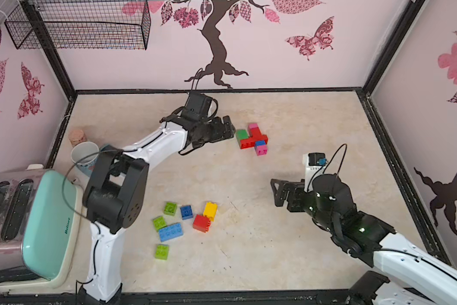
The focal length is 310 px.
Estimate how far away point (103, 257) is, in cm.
59.1
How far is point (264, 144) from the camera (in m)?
1.048
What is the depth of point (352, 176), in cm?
99.9
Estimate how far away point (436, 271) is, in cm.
49.6
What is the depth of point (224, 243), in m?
0.867
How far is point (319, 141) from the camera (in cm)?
108.6
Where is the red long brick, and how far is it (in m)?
(245, 143), 1.056 m
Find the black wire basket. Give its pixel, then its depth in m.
(39, 23), 1.000 m
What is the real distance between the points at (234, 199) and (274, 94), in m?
0.472
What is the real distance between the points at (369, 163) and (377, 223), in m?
0.487
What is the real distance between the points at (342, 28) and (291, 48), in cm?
18.6
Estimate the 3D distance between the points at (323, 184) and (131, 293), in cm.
55.5
